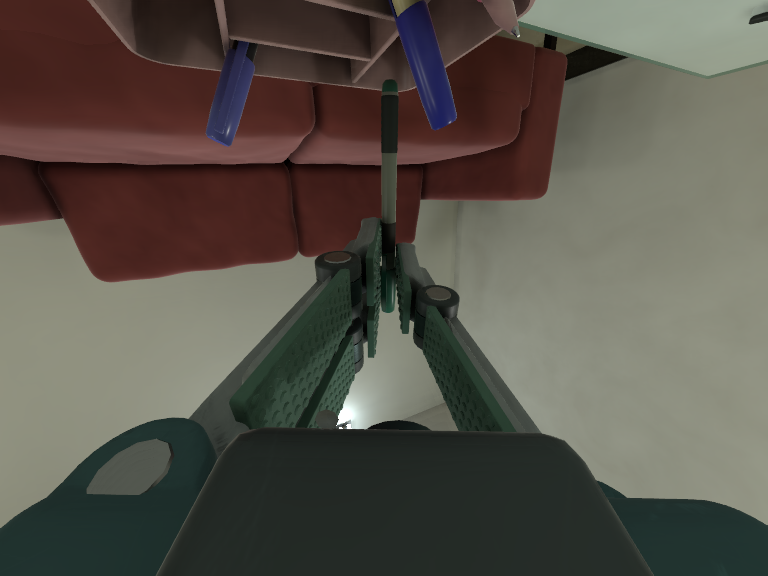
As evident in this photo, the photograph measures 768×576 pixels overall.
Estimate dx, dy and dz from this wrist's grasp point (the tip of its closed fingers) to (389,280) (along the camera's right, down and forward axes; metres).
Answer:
(0.001, 0.004, 0.015)

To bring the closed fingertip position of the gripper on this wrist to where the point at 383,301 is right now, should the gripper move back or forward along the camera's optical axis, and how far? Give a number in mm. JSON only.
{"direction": "forward", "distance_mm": 22}

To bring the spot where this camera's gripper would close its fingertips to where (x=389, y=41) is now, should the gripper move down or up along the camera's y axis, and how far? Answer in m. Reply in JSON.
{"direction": "up", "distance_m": 0.092}

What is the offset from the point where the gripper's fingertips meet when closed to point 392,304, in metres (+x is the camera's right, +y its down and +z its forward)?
(0.003, 0.022, 0.026)

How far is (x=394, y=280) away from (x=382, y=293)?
0.013 meters

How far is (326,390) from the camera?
0.327ft

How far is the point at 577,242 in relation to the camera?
1375mm

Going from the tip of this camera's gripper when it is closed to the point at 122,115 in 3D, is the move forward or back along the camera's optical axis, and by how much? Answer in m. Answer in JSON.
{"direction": "forward", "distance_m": 0.327}

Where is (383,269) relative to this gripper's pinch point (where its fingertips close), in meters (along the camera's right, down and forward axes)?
(-0.003, -0.003, 0.010)

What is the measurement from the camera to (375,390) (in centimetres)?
232.0

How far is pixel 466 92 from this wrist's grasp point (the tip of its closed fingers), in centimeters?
82.8

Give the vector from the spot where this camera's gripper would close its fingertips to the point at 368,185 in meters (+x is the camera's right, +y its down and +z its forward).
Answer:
(-0.077, -0.482, 1.129)

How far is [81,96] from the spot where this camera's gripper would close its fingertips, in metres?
0.683

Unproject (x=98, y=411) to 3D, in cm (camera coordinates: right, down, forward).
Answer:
(-159.2, 68.9, 151.6)

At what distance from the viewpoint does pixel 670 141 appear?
1017 mm

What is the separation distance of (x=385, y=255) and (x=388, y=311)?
0.046 m

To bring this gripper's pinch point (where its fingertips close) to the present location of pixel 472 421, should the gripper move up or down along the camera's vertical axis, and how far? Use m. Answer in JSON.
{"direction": "down", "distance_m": 0.050}

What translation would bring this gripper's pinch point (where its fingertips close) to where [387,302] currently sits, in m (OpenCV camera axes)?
(0.000, 0.020, 0.023)

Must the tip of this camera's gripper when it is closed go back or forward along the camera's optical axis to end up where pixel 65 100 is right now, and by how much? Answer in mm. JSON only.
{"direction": "forward", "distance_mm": 288}
